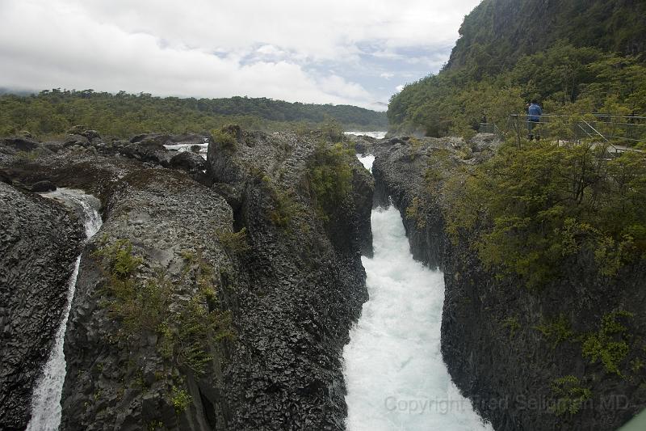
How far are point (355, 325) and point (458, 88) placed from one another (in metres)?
55.4

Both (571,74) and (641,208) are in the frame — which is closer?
(641,208)

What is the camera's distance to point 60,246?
517 inches

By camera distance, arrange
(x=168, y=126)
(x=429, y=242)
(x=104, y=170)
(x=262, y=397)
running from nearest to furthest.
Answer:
(x=262, y=397)
(x=104, y=170)
(x=429, y=242)
(x=168, y=126)

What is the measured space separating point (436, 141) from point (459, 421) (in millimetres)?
24987

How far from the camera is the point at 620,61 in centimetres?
3052

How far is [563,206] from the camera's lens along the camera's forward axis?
34.4 feet

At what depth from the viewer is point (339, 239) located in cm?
2297

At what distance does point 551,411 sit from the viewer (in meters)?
10.3

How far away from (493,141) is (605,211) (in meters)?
16.6

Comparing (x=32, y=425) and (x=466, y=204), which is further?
(x=466, y=204)

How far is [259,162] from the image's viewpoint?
1953 centimetres

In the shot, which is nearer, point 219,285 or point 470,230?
point 219,285

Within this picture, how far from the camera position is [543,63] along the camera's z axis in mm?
44375

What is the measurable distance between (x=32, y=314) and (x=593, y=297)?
15.5 meters

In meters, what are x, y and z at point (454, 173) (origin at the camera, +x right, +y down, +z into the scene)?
(7.47, -2.39, 21.66)

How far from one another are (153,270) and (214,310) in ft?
7.16

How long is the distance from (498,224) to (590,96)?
2116 cm

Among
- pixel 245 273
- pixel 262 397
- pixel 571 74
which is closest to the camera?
pixel 262 397

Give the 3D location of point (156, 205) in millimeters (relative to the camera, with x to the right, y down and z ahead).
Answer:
(-6346, -369, 14469)

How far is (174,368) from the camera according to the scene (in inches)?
360

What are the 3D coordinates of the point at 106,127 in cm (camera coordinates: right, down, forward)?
(-3138, -1274, 5503)

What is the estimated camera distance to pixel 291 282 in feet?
50.5
